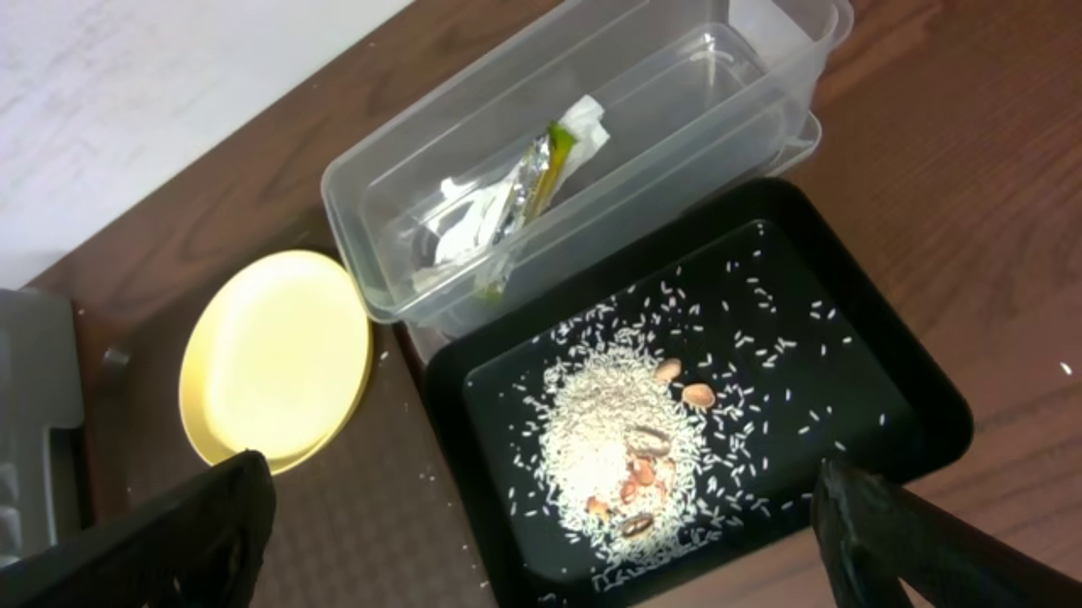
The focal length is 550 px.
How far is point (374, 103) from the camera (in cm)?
52.2
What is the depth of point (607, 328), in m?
0.375
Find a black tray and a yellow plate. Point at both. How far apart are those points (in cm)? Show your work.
Black tray: at (900, 423), depth ~ 30.4 cm
Yellow plate: at (279, 345), depth ~ 45.8 cm
Difference in the image plane ~ 41.9 cm
Depth difference = 45.8 - 30.4 = 15.4 cm
Total distance = sqrt(difference in the image plane**2 + depth difference**2) = sqrt(41.9**2 + 15.4**2) = 44.6 cm
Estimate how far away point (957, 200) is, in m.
0.334
